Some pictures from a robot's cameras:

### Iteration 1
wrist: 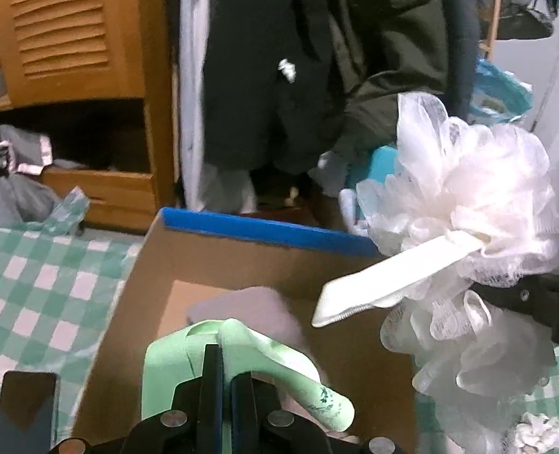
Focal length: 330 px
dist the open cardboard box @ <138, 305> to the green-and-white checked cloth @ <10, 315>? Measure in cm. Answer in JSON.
{"value_cm": 21.1}

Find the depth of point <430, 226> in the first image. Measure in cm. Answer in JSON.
{"value_cm": 13.3}


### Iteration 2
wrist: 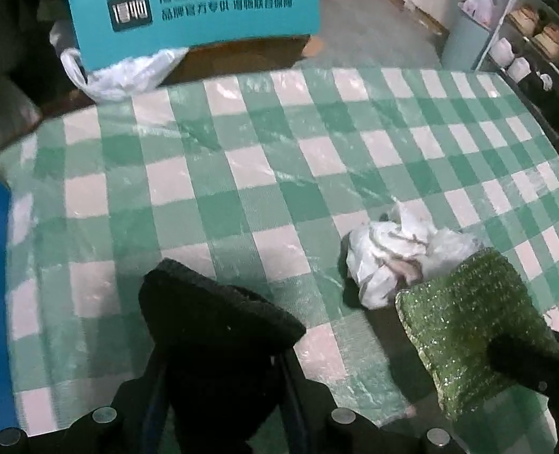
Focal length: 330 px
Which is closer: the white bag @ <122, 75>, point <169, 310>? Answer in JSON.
{"value": "point <169, 310>"}

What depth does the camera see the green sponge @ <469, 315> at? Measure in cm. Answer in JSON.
{"value_cm": 13.8}

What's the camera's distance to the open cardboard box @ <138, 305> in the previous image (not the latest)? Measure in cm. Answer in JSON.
{"value_cm": 25.7}

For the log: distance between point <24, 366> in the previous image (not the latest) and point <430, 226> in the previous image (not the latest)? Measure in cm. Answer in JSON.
{"value_cm": 39.5}

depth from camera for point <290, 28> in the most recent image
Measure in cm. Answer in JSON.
{"value_cm": 42.3}

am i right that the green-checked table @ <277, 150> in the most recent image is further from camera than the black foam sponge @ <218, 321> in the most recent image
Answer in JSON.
{"value": true}

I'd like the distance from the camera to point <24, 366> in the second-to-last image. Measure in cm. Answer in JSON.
{"value_cm": 25.4}

